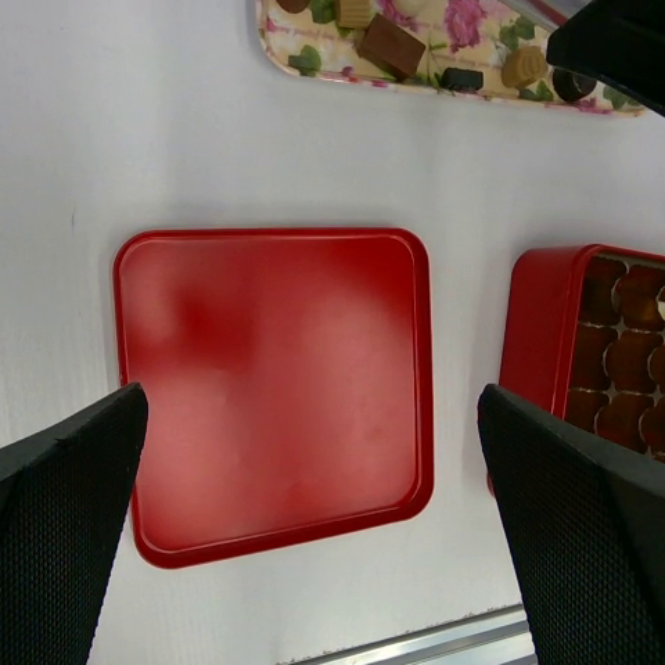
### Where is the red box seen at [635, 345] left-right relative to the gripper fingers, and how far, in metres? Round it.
right 0.21 metres

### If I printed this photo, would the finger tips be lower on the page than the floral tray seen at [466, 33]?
yes

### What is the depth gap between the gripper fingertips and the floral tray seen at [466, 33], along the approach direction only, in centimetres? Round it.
28 centimetres

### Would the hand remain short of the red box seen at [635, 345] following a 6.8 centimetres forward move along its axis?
yes

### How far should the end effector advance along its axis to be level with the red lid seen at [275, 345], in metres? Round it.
0.12 metres

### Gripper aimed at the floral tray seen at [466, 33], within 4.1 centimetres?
no

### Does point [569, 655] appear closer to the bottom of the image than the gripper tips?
yes

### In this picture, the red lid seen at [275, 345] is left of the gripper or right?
left

